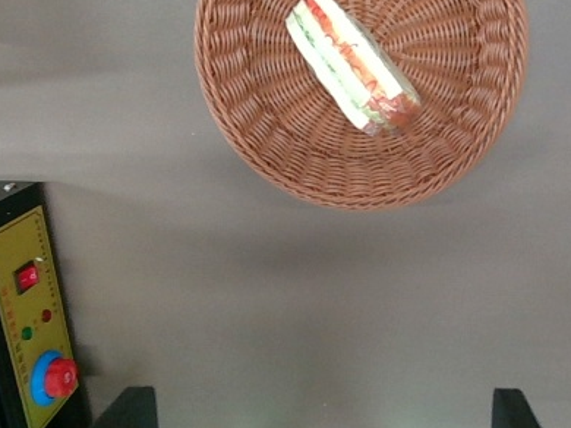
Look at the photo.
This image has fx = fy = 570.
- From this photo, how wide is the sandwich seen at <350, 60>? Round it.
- 5 centimeters.
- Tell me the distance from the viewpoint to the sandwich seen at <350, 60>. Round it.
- 46 centimeters.
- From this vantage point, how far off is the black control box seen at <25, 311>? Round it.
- 57 centimeters.
